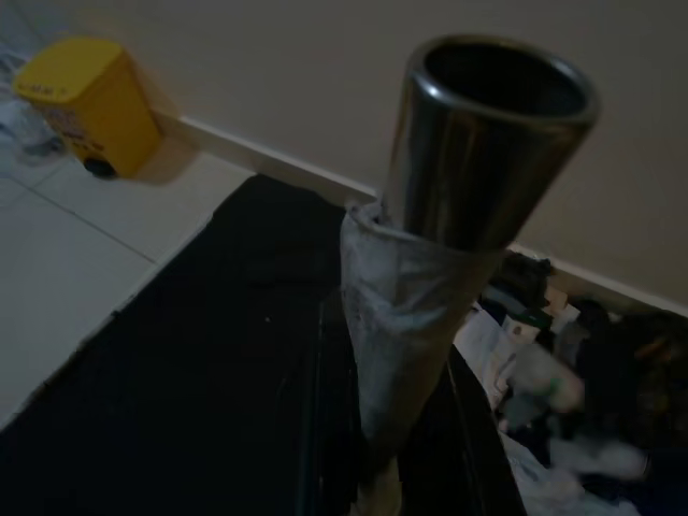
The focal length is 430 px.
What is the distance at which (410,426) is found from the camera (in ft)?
0.22

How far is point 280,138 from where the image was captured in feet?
2.69

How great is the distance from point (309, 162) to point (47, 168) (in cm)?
65.0

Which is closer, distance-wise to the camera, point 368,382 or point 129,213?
point 368,382

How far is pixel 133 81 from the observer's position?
90.3cm

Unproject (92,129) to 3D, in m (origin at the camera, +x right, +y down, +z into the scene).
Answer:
(-0.508, -0.266, 0.859)

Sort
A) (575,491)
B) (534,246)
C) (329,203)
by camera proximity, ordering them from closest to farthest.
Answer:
1. (575,491)
2. (534,246)
3. (329,203)

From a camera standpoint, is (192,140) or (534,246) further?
(192,140)

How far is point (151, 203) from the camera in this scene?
0.91 m

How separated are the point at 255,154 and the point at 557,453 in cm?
73.3

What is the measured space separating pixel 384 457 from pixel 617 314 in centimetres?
73.6

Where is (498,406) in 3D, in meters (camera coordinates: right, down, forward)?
(0.218, 0.208, 0.622)

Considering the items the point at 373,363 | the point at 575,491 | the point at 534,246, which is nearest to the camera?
the point at 373,363

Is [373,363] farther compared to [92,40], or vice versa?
[92,40]

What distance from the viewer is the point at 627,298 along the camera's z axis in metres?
0.65

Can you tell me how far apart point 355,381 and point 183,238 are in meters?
0.85

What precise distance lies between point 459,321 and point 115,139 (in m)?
1.02

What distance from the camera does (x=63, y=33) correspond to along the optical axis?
93.5 centimetres

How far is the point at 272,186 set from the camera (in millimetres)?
901

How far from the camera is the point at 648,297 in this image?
2.084 feet

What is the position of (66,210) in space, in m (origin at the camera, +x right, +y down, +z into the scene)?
(-0.603, -0.112, 0.923)

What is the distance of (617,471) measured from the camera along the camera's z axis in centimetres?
54.3

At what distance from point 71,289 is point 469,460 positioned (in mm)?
922
